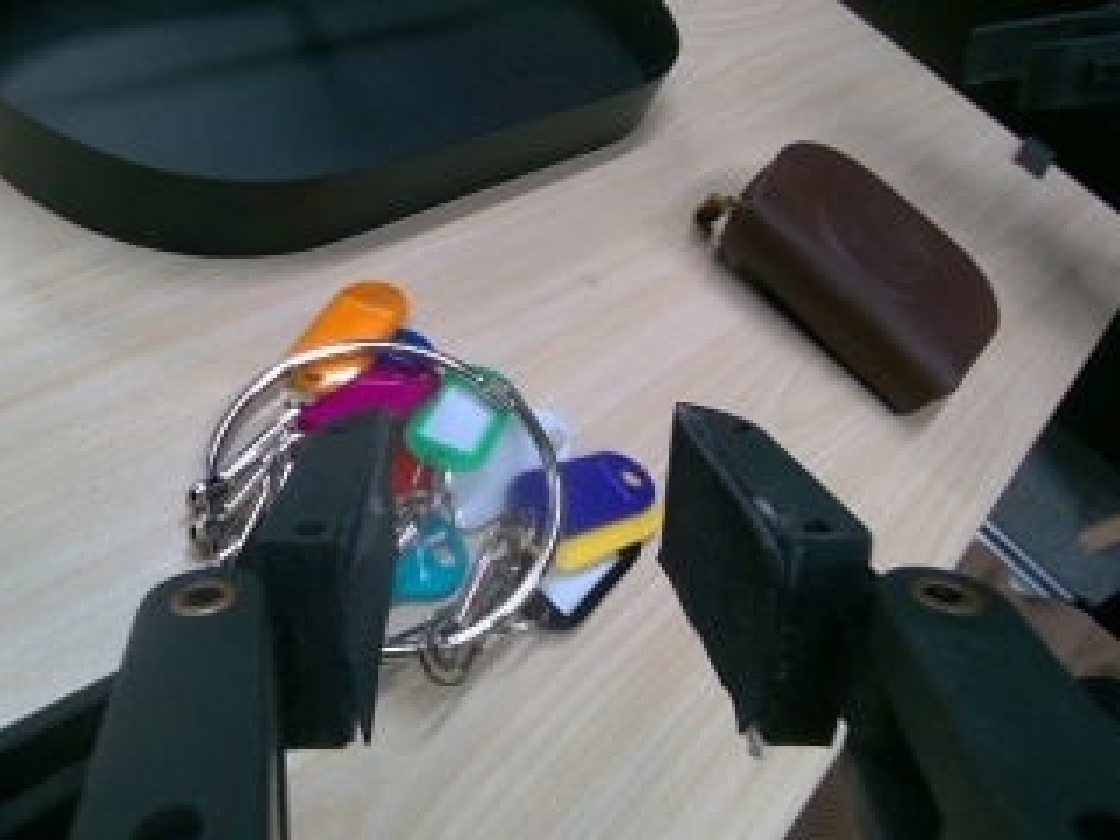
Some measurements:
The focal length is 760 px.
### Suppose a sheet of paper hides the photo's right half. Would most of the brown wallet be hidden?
Yes.

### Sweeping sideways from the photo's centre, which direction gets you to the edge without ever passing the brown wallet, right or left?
Left.

